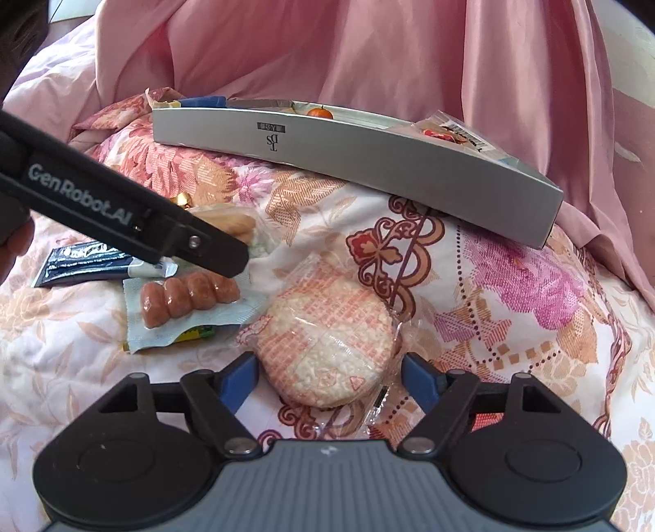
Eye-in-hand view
How far off is the spot at pixel 281,56 from whoever took this picture? In centimetres, please. Answer: 47.2 cm
From where this photo was taken, how far away is the spot at pixel 217,144? In centimetres, please. Answer: 21.0 cm
I'd like the distance from the camera to the spot at pixel 346,59. In centimetres, please. Answer: 37.9 cm
How far does the spot at pixel 346,59 sit from the spot at pixel 151,334? In centimetres, please. Answer: 46.2 cm
Work out how far the spot at pixel 398,163 is from the camera's viewpoint. In centimetres, please. Answer: 15.5 cm
From the camera, how far is the spot at pixel 476,327? In centimetres, please. Answer: 14.6 cm
Is the spot at pixel 151,422 or is the spot at pixel 151,334 the farther one from the camera? Answer: The spot at pixel 151,334
